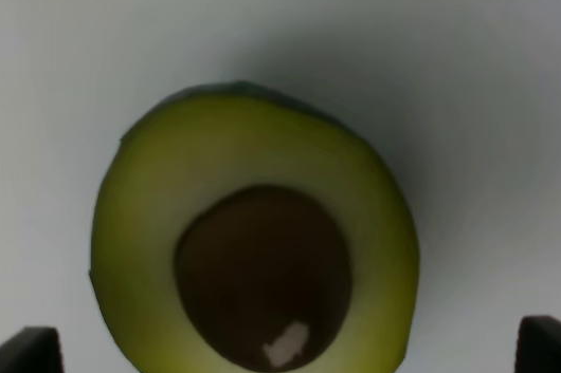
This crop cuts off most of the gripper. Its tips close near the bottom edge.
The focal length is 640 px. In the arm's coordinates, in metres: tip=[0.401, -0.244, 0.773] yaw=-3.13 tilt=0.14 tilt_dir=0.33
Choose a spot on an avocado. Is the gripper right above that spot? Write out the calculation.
Avocado: at (254, 244)
Going straight down, the gripper lands at: (291, 349)
Error right in the picture ~ -0.008 m
Error up in the picture ~ 0.019 m
Picture right, in the arm's axes = (cos(yaw), sin(yaw)) = (cos(-3.13), sin(-3.13)) = (-1.000, -0.012)
Picture up, in the arm's axes = (-sin(yaw), cos(yaw)) = (0.012, -1.000)
Move = error right * picture right + error up * picture up = -0.008 * (-1.000, -0.012) + 0.019 * (0.012, -1.000) = (0.008, -0.019) m
Goal = tip + move = (0.401, -0.244) + (0.008, -0.019) = (0.409, -0.263) m
Length of the move = sqrt(0.008**2 + (-0.019)**2) = 0.021 m
Lined up (within 0.02 m)? 0.021 >= 0.02, so no
